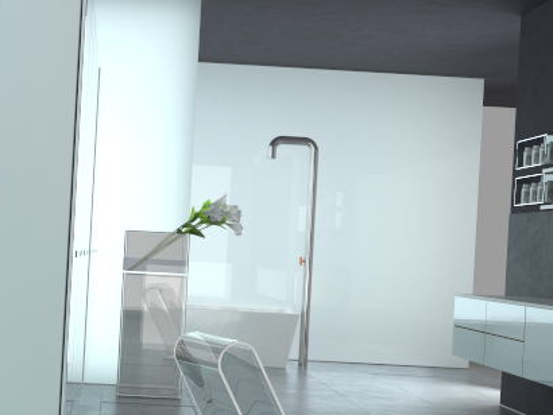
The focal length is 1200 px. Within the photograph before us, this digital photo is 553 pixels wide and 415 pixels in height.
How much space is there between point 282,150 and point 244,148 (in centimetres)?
49

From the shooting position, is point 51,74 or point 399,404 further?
point 399,404

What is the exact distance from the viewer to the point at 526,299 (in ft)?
32.6

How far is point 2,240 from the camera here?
493 cm

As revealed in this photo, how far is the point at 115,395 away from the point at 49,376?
5766 millimetres

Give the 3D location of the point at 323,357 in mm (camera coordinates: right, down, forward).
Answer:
(593, 1943, 15516)

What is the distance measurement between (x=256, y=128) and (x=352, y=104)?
128 centimetres

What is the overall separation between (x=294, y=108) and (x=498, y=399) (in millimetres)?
4998

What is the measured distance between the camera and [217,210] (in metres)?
10.5

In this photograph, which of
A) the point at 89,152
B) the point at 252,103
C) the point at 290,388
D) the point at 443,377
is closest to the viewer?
the point at 89,152

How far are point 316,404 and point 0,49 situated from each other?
660 cm

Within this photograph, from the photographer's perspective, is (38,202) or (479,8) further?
(479,8)

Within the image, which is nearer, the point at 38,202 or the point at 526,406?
the point at 38,202

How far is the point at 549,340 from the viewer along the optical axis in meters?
8.58

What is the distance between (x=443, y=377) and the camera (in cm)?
1431

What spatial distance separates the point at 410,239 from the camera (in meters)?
15.7

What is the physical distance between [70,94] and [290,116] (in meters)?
10.6

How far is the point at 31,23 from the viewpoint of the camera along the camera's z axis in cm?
498

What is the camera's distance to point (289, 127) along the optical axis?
15.6 m

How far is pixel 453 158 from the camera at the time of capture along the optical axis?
1583cm

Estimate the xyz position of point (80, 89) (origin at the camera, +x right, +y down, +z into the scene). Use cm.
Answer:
(-82, -50, 499)

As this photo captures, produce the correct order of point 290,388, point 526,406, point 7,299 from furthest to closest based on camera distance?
point 290,388 > point 526,406 > point 7,299

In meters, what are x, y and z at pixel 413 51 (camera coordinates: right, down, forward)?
(1.57, -1.80, 14.20)
